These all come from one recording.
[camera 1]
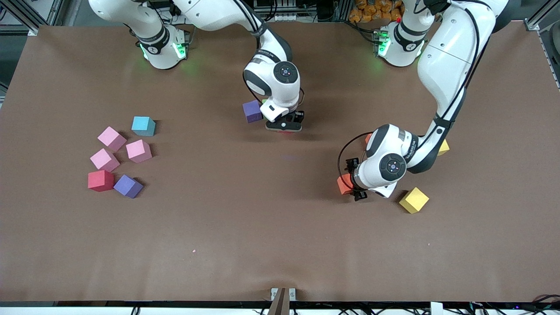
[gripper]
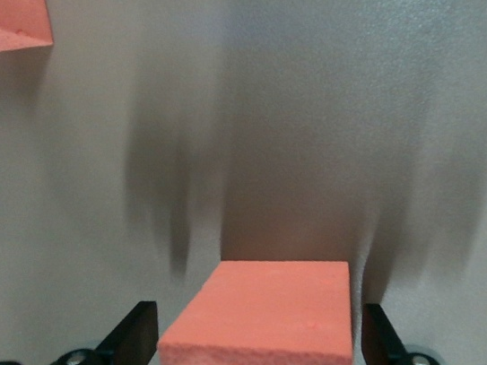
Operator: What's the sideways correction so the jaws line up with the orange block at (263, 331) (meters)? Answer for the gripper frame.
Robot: Best guess: 0.004 meters to the right.
